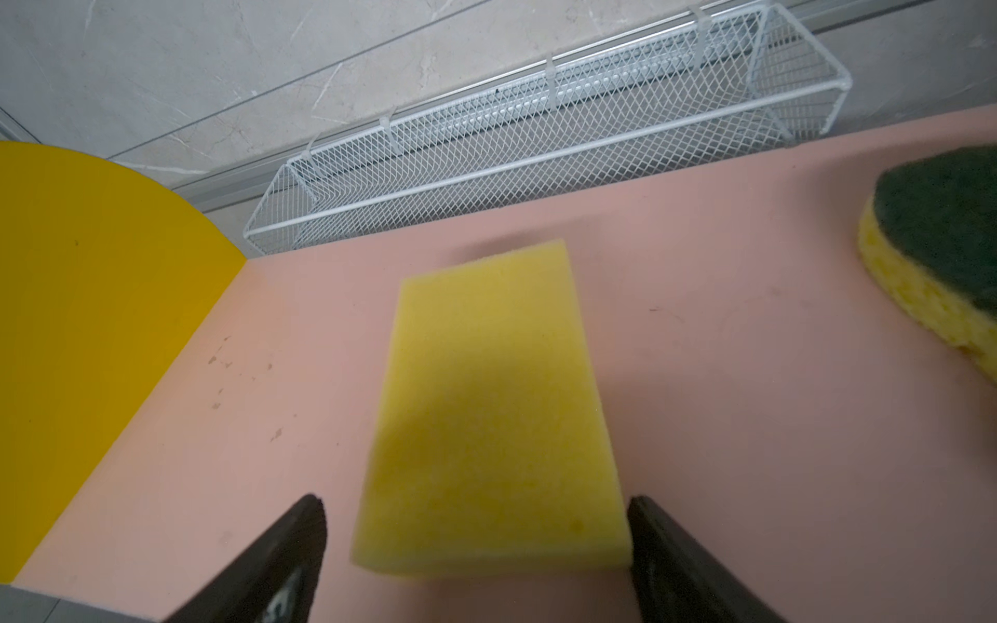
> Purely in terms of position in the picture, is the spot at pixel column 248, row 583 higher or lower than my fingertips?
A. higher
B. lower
B.
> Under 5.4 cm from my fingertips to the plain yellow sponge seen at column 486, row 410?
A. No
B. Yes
B.
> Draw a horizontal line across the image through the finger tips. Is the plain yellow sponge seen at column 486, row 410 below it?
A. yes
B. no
B.
